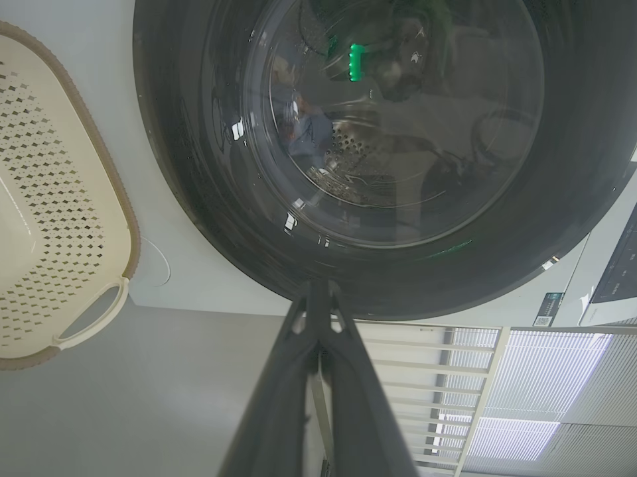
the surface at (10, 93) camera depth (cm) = 32.0
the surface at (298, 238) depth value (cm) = 38.0
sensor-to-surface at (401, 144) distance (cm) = 33.9
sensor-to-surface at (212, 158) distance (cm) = 33.2
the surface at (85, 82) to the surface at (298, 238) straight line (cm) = 29.0
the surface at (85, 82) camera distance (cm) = 34.3
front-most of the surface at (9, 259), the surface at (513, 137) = surface at (513, 137)
